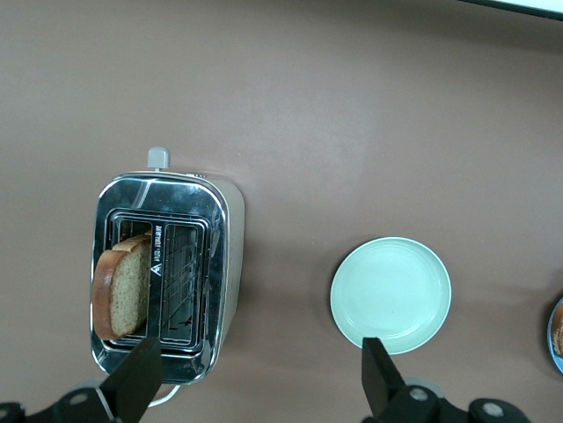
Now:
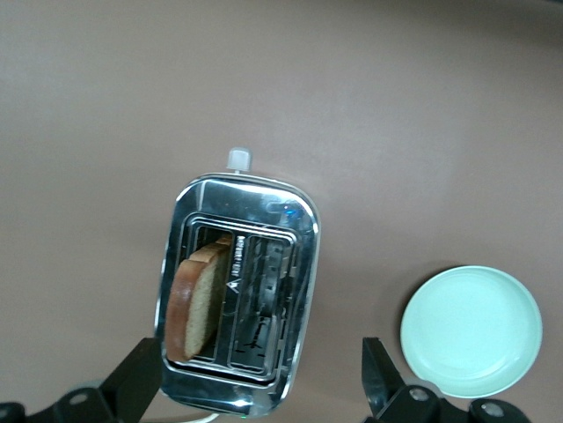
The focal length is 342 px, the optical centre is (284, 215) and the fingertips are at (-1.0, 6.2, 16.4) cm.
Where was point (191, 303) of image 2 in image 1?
[114, 287]
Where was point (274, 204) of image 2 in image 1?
[184, 196]
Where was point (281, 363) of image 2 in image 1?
[205, 334]
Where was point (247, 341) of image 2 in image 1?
[183, 320]
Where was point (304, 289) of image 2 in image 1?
[219, 267]
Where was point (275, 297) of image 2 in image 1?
[195, 277]
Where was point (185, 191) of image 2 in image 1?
[105, 190]
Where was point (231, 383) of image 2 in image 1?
[164, 356]
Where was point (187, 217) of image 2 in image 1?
[109, 212]
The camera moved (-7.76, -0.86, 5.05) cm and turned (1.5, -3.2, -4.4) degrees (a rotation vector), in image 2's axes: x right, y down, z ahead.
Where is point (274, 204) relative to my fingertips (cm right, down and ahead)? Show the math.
In image 1: (184, 196)
Lens distortion: small
With the camera's turn undone = (184, 196) rotated by (-1.5, 3.2, 4.4) degrees = (206, 198)
Parallax in x = 206 - 274 = -68 px
Pixels from centre = 206 - 284 = -78 px
Depth = (focal length * move right - pixels from centre * move ahead) / parallax = (342 * (-7.76) - (-78) * 5.05) / (-68) = (-2653.92 - (-393.9)) / (-68) = -2260.02 / (-68) = 33.2 cm
Right of the camera = (x - centre x) * depth / focal length = (274 - 284) * 33.2 / 342 = -1.0 cm
Down from the camera = (y - centre y) * depth / focal length = (204 - 215) * 33.2 / 342 = -1.1 cm
Offset = (right, down, depth) - fingertips = (-1.0, -1.1, 33.2) - (-1.0, 6.2, 16.4) = (0.0, -7.3, 16.8) cm
If I closed now, would that point be between the fingertips? no
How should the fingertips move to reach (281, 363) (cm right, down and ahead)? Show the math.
In image 1: (205, 334)
Lens distortion: small
With the camera's turn undone = (205, 334) rotated by (-1.5, 3.2, 4.4) degrees = (215, 337)
Parallax in x = 215 - 281 = -66 px
Pixels from centre = 215 - 284 = -69 px
Depth = (focal length * move right - pixels from centre * move ahead) / parallax = (342 * (-7.76) - (-69) * 5.05) / (-66) = (-2653.92 - (-348.45)) / (-66) = -2305.47 / (-66) = 34.9 cm
Right of the camera = (x - centre x) * depth / focal length = (281 - 284) * 34.9 / 342 = -0.3 cm
Down from the camera = (y - centre y) * depth / focal length = (363 - 215) * 34.9 / 342 = 15.1 cm
Offset = (right, down, depth) - fingertips = (-0.3, 15.1, 34.9) - (-1.0, 6.2, 16.4) = (0.7, 8.9, 18.5) cm
If I closed now, would that point be between the fingertips? no
